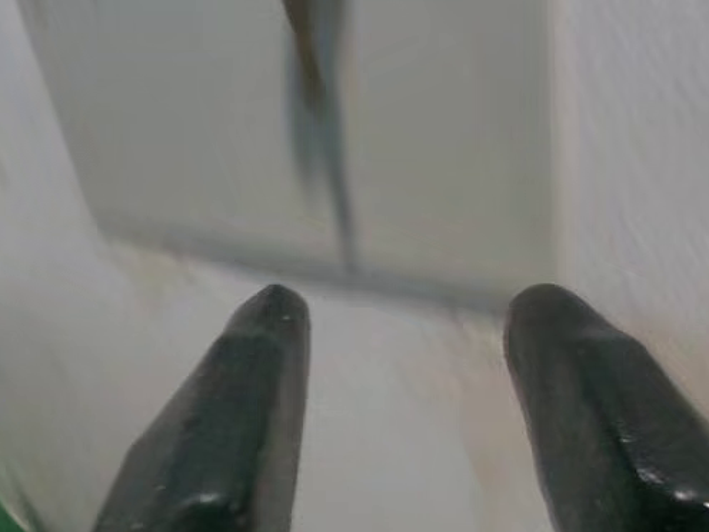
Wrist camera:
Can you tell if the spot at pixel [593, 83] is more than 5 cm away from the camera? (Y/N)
Y.
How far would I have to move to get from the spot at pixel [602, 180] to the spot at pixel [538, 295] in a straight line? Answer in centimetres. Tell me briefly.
4.4 cm
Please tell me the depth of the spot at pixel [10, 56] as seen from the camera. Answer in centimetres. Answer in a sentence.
The spot at pixel [10, 56] sits about 32.5 cm away.
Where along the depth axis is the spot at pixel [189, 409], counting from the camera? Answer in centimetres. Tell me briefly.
Estimated at 6.6 cm.
